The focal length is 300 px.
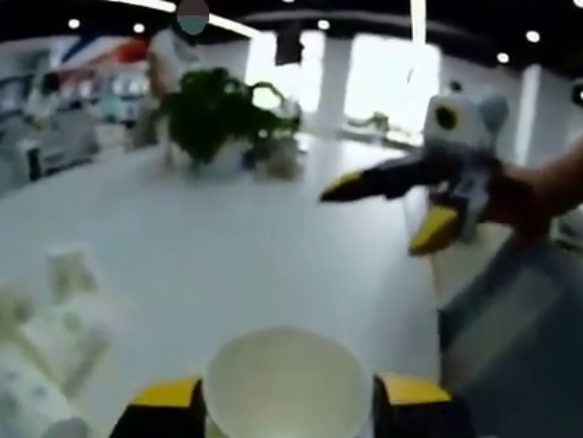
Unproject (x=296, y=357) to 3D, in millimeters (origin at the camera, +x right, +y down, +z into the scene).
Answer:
(2, 57, 114)

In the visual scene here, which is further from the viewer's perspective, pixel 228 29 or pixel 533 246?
pixel 228 29

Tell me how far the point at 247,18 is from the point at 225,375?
5841mm

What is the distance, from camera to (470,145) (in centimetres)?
23.4

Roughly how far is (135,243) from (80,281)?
0.615 ft

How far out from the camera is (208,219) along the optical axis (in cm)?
52.9

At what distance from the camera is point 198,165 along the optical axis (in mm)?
837

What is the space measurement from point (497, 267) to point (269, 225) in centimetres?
37.3

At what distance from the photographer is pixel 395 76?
15.006ft

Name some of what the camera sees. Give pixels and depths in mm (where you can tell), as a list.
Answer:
- grey chair (530, 371)
- potted plant (216, 120): 710 mm
- white table (223, 260): 402 mm
- white paper cup (286, 420): 83 mm

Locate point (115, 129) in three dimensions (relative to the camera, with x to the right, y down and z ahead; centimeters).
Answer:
(-168.0, -92.1, 242.9)

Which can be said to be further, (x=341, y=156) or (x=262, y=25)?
(x=262, y=25)

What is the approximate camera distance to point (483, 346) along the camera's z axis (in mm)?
252

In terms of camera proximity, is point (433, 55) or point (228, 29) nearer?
point (433, 55)

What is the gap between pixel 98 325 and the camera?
21.5 cm

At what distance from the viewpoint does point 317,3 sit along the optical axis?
3.945 m

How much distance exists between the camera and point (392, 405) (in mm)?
80

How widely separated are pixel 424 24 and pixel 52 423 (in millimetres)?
5399
